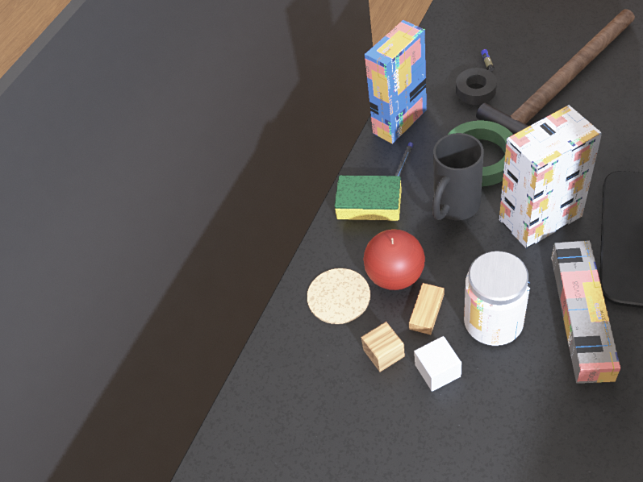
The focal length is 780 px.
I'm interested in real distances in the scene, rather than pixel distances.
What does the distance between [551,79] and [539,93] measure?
3.8 cm

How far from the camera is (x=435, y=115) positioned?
1230 mm

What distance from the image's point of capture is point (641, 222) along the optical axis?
105.5cm

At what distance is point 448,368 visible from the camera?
3.065ft

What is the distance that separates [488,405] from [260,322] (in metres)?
0.314

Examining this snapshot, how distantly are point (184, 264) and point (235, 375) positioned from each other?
0.483 metres

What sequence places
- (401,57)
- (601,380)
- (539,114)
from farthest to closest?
(539,114), (401,57), (601,380)

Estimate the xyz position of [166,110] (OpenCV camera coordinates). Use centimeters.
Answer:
(-24.9, -21.1, 126.1)

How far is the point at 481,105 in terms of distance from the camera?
46.98 inches

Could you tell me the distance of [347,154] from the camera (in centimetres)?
211.1

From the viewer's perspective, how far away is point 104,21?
1.066 metres

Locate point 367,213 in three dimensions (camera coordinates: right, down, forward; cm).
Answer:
(6.5, -3.8, 111.4)

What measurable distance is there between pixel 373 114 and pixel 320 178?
2.608ft

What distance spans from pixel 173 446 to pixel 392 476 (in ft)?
2.704

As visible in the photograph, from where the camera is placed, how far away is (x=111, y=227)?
1211mm

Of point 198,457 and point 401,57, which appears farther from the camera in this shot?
point 401,57

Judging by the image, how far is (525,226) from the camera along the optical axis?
1.035m

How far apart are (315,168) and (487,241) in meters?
0.899

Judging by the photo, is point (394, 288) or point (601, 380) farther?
point (394, 288)

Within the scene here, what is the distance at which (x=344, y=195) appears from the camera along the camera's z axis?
1.119m

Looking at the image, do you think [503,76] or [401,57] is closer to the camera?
[401,57]

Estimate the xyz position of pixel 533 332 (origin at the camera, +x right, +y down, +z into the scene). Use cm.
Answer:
(26.8, 11.6, 99.2)

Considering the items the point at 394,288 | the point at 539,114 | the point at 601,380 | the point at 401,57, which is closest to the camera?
the point at 601,380
